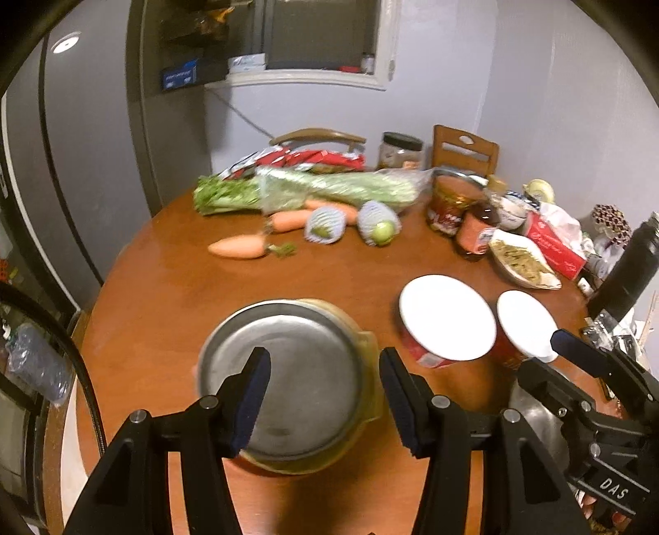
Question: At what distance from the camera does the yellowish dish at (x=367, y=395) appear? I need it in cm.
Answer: ~17.8 centimeters

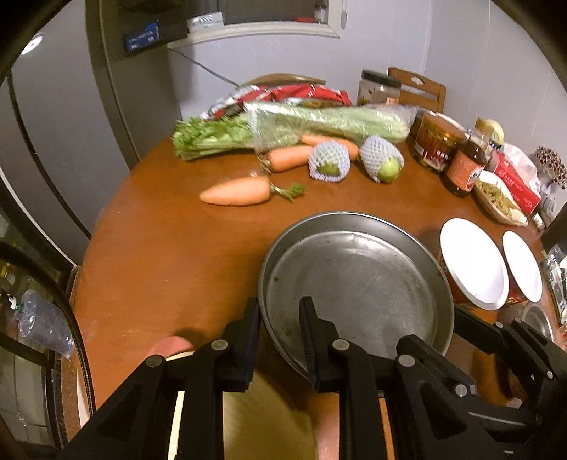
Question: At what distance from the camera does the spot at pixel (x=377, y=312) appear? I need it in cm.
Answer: ~13.9 centimeters

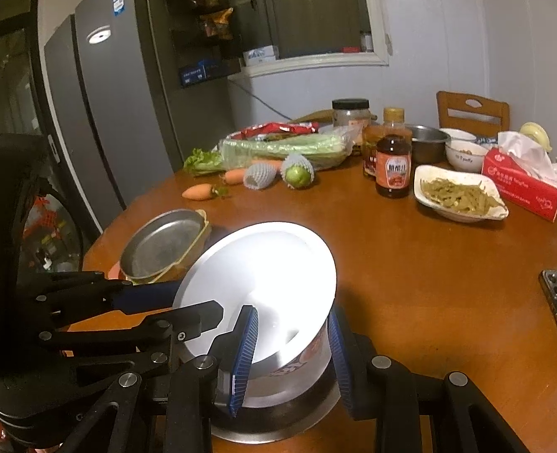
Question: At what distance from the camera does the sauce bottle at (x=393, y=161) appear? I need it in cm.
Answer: ~36.9 centimeters

